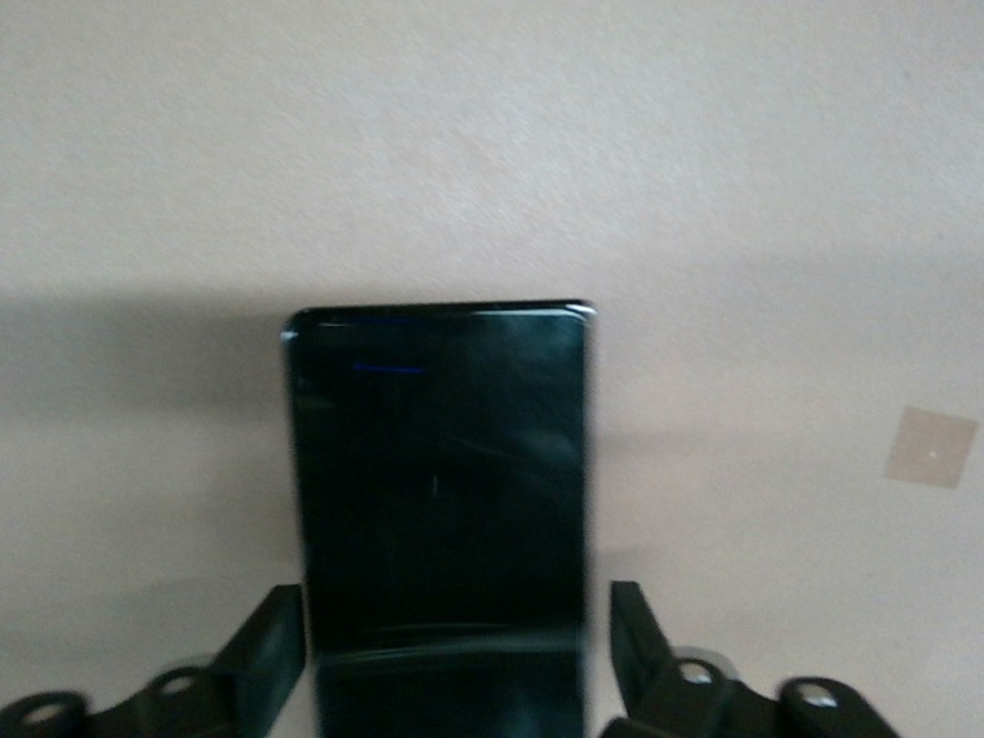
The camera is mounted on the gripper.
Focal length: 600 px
Sideways and up-down adjustment to point the claw at the long slim black phone @ (x=437, y=491)?
A. 4 mm to the left and 37 mm up
B. 4 mm to the left and 37 mm down
-> A
